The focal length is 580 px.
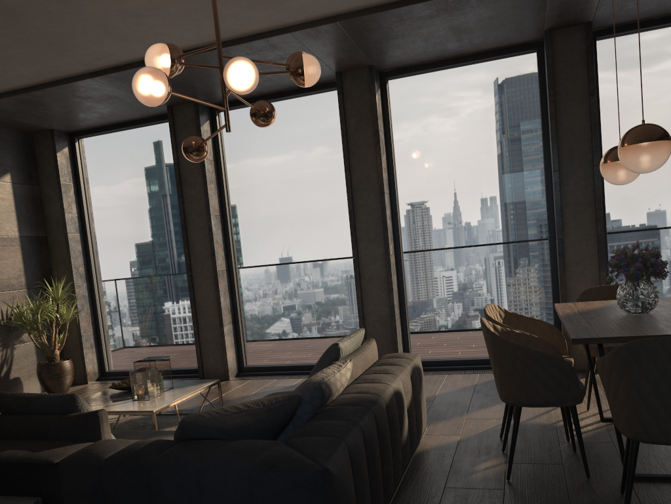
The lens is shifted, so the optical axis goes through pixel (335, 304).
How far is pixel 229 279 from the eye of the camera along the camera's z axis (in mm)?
6503

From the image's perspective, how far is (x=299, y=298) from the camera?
6.32 m

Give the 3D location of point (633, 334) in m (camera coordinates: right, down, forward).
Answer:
(1.37, 0.13, 2.65)

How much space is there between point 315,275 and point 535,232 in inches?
89.2

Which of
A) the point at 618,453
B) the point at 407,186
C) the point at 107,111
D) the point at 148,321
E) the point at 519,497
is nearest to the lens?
the point at 519,497

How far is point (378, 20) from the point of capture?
4431 millimetres

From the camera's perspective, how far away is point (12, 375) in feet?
20.8

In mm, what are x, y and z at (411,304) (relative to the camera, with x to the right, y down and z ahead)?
(778, -3, 5949)

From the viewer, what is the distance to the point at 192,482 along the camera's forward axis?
206 cm

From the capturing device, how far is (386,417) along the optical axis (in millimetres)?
2703

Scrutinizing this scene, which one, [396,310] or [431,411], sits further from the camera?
[396,310]

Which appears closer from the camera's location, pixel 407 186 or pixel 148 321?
pixel 407 186

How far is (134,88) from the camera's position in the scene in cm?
285

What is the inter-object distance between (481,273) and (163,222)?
3.64 metres

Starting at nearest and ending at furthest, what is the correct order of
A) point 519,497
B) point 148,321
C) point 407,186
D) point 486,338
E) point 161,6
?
point 519,497, point 486,338, point 161,6, point 407,186, point 148,321

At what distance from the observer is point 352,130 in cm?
566

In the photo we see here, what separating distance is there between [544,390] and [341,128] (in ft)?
11.9

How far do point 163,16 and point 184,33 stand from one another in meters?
0.35

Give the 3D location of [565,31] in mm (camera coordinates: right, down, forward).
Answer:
(1988, -2361, 4994)

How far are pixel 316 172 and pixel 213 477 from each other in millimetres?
4542

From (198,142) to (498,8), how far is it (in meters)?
2.51

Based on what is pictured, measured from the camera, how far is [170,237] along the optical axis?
6.72 metres

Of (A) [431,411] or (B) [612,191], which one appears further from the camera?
(B) [612,191]
